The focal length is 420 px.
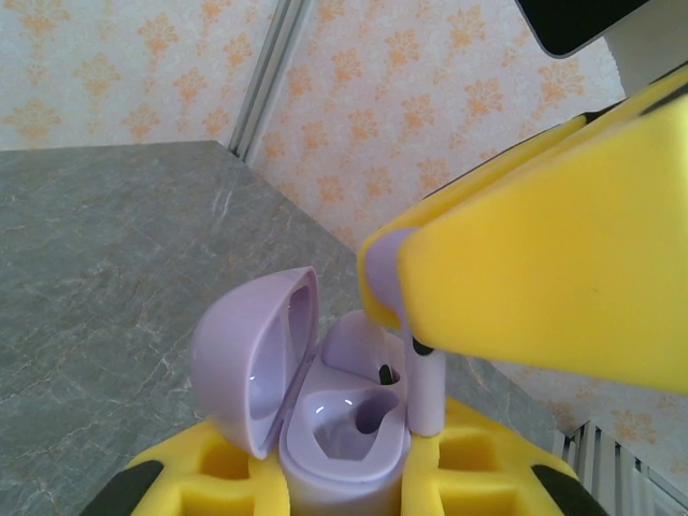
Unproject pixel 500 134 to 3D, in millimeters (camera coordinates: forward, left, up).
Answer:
(571, -219, 168)

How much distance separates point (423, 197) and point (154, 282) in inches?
15.89

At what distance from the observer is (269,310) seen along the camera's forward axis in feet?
0.228

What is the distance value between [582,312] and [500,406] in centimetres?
54.9

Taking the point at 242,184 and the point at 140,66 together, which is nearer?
the point at 140,66

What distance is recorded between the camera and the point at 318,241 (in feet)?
2.130

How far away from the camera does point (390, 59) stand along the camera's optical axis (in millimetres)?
625

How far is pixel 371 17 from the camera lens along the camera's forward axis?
62.4 cm

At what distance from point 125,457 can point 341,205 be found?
0.517m

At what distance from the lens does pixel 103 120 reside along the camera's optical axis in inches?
22.48

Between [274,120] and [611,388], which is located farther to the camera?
[274,120]

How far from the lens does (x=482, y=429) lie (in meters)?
0.070

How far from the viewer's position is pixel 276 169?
78.8cm

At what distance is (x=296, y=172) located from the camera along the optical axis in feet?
2.513

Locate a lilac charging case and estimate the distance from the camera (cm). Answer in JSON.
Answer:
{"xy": [342, 446], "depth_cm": 6.9}

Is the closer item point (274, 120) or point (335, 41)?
point (335, 41)

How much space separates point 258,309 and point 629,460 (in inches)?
27.44

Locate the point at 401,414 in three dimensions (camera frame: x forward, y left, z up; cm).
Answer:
(7.0, -1.0, -2.6)
